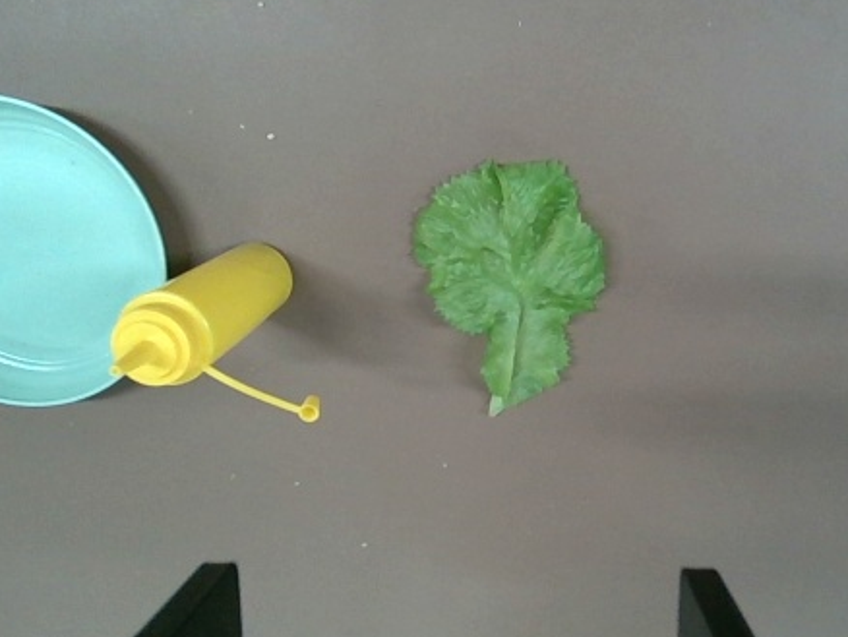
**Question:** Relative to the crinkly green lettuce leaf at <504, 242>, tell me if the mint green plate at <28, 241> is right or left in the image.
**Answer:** left

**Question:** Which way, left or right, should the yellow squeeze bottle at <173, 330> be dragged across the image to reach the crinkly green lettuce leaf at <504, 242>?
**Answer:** right

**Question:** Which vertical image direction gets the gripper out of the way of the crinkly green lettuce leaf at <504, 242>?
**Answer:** down

